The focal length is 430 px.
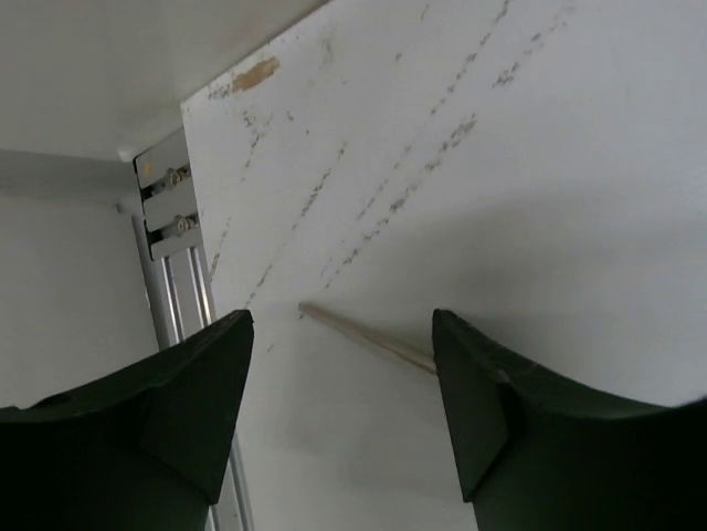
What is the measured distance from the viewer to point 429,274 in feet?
0.500

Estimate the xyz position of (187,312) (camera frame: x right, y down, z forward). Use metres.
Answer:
(-0.105, 0.025, 0.267)

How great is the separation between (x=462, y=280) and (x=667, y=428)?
10.5 centimetres

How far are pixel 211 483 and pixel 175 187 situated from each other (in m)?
0.199

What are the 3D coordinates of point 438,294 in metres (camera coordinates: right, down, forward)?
(0.028, 0.008, 0.151)

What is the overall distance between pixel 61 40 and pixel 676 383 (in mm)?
231

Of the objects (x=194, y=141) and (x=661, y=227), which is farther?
(x=194, y=141)

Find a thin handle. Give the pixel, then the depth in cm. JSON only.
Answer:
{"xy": [370, 339], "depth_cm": 16.9}

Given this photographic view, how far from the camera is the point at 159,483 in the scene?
0.081 metres

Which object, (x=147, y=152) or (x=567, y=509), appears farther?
(x=147, y=152)

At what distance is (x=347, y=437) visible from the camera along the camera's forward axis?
0.595 ft

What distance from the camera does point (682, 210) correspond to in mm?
110

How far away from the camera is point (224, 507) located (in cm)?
26.3

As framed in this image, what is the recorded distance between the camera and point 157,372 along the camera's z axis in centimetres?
9.1

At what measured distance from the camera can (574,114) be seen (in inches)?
4.78

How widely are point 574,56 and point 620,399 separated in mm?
96

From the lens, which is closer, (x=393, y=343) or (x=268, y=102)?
(x=393, y=343)

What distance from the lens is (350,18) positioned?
161 millimetres
